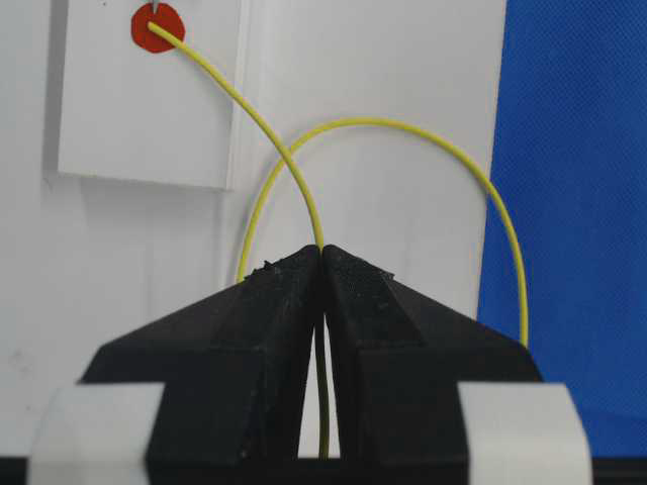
The additional distance from the camera to pixel (376, 211), beyond pixel (556, 470), is 160 millimeters.
The additional distance from the camera to pixel (280, 111), beyond pixel (483, 375), is 147 millimeters.
In the real scene, pixel (280, 111) and pixel (376, 211) are separated by 47 millimeters, point to point.
The distance between the camera and pixel (242, 66) comes out to 202 millimeters.
From the viewpoint of this photo, pixel (413, 213) is 222 millimeters away.
The estimated depth of pixel (412, 156) from the camera is 220 millimeters.
In the real scene, pixel (556, 470) and pixel (412, 156) are separated by 167 millimeters, point to point.
